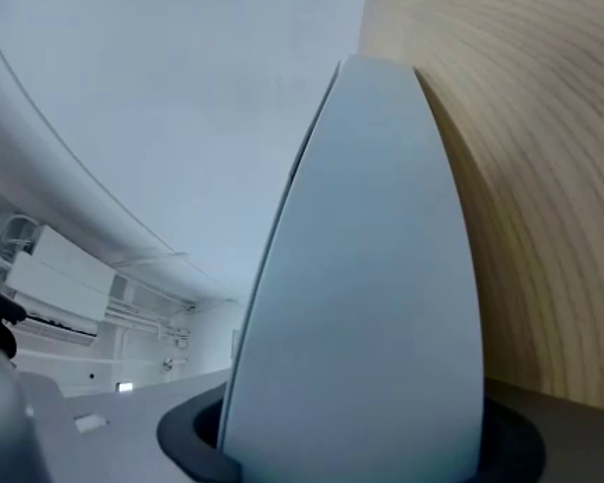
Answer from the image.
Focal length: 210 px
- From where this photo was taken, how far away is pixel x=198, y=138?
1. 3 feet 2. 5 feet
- 1. 3 feet
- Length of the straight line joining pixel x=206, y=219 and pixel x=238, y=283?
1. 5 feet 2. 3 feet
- 1. 5 feet
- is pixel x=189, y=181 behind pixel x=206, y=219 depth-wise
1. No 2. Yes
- 1. No
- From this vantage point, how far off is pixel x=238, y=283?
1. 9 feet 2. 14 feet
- 1. 9 feet
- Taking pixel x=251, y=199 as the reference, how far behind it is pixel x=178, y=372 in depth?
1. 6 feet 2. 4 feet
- 1. 6 feet
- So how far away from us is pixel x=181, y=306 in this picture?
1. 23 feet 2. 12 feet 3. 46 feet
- 2. 12 feet
